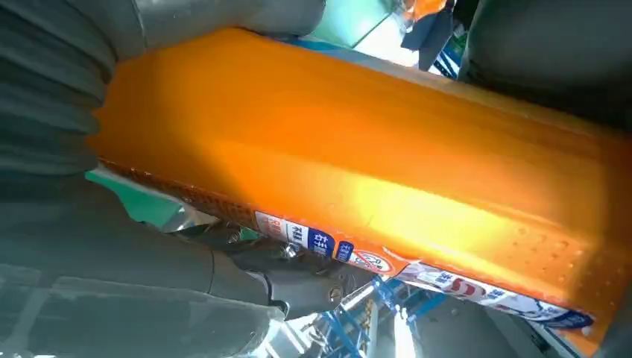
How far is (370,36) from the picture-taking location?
2.539 ft

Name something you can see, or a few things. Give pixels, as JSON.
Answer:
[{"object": "bottle", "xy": [358, 164]}]

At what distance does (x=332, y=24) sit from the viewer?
60.5 cm
